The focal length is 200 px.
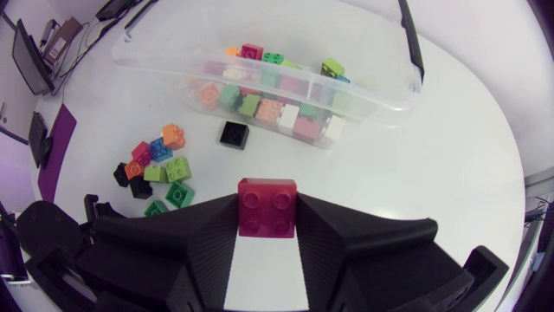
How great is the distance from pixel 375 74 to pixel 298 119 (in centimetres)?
9.8

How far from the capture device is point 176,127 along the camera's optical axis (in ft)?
0.901

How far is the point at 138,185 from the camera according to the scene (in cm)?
25.0

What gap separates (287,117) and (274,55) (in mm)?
148

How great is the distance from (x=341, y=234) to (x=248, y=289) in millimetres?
256

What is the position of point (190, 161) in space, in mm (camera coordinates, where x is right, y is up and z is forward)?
(-120, -24, 285)

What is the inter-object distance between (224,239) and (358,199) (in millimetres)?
226

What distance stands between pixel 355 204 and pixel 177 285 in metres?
0.257

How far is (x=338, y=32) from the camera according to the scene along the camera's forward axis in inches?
8.96

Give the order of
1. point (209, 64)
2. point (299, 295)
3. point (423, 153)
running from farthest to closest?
point (423, 153)
point (299, 295)
point (209, 64)

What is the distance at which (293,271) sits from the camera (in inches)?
8.86

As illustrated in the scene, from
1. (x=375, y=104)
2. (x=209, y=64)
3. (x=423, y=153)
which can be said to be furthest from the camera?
(x=423, y=153)

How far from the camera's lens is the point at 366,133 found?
0.269 metres

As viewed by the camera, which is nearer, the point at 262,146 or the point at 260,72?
the point at 260,72

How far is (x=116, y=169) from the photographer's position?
10.83 inches

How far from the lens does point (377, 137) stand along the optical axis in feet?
0.873

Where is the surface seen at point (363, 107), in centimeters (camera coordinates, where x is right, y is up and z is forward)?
(5.4, 2.2, 10.1)

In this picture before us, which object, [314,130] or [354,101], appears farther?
[314,130]

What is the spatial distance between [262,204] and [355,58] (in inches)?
10.14

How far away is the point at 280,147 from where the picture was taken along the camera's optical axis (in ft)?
0.910

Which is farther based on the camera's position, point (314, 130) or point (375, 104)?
point (314, 130)

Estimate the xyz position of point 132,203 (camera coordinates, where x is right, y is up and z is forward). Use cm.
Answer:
(-24.1, -10.1, 27.5)

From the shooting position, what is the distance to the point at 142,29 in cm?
16.4
